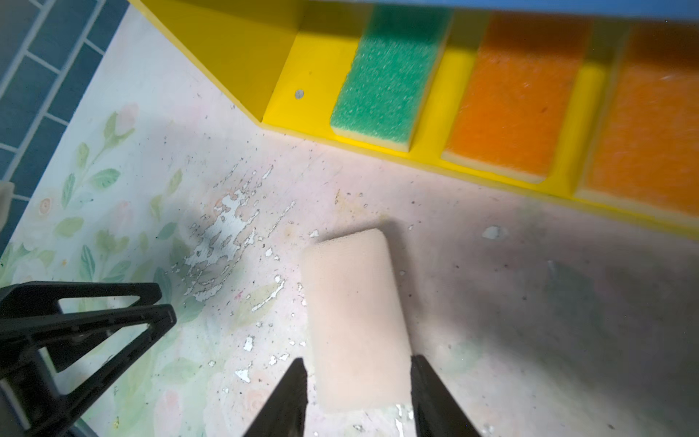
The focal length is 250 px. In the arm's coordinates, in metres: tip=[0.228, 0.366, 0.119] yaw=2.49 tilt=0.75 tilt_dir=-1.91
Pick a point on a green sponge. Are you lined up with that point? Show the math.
Green sponge: pixel (386, 87)
Going straight down, the gripper lands at: (386, 334)
Error right in the image ≈ 0.008 m
Error up in the image ≈ 0.179 m
Image right, in the arm's axes = (cos(yaw), sin(yaw)) = (cos(2.49), sin(2.49)) = (-0.795, 0.606)
Image up, in the arm's axes = (-sin(yaw), cos(yaw)) = (-0.606, -0.795)
Move = error right × image right + error up × image up = 0.008 × (-0.795, 0.606) + 0.179 × (-0.606, -0.795) = (-0.115, -0.137) m
Goal = tip + move = (0.228, 0.366) + (-0.115, -0.137) = (0.113, 0.229) m
Distance to move = √((-0.115)² + (-0.137)²) = 0.179 m
Lined up (within 0.02 m)? 0.179 ≥ 0.02, so no
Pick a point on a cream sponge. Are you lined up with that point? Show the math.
Cream sponge: pixel (355, 310)
Going straight down, the gripper lands at: (386, 334)
Error right in the image ≈ -0.022 m
Error up in the image ≈ 0.014 m
Image right, in the arm's axes = (cos(yaw), sin(yaw)) = (cos(2.49), sin(2.49)) = (-0.795, 0.606)
Image up, in the arm's axes = (-sin(yaw), cos(yaw)) = (-0.606, -0.795)
Move = error right × image right + error up × image up = -0.022 × (-0.795, 0.606) + 0.014 × (-0.606, -0.795) = (0.009, -0.024) m
Goal = tip + move = (0.228, 0.366) + (0.009, -0.024) = (0.237, 0.342) m
Distance to move = √(0.009² + (-0.024)²) = 0.026 m
Lined up (within 0.02 m)? 0.026 ≥ 0.02, so no
